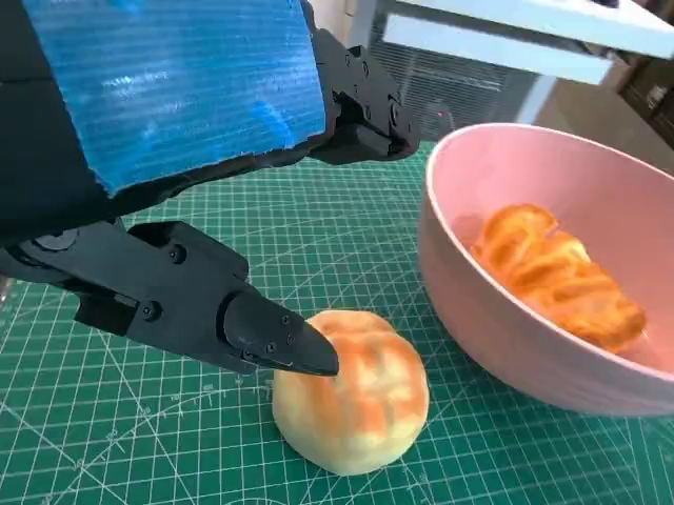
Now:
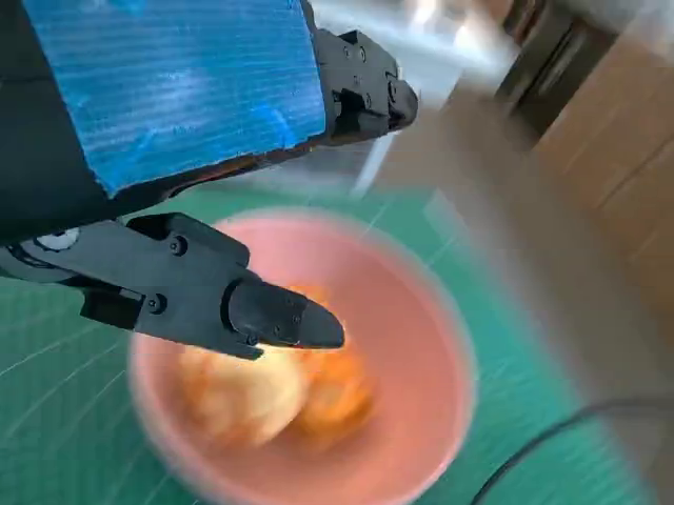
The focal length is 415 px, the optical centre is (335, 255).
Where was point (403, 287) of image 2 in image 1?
[668, 196]
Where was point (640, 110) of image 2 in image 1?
out of view
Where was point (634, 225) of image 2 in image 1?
out of view
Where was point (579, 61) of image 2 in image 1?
out of view
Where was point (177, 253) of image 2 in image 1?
on the gripper
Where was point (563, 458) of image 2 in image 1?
out of view
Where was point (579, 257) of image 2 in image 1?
out of view
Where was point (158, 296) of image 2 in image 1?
on the gripper
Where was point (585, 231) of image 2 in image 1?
out of view
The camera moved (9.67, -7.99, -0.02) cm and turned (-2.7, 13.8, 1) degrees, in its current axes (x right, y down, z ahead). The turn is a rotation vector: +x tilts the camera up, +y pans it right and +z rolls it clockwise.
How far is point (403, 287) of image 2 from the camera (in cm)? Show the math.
Same point in image 1: (668, 196)
Lens distortion: small
Without the rotation = (668, 196) rotated by (2.7, -13.8, -1) degrees = (529, 181)
Parallax in x = 529 - 403 = 126 px
Pixels from centre = 529 - 335 = 194 px
Depth = (focal length · move right - pixels from centre · move ahead) / parallax = (415 · 9.67 - 194 · (-0.02)) / 126 = (4013.05 - (-3.88)) / 126 = 4016.93 / 126 = 31.9 cm
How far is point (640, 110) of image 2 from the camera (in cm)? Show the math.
Same point in image 1: out of view, so can't triangulate
Depth by eye ≈ 200.2 cm
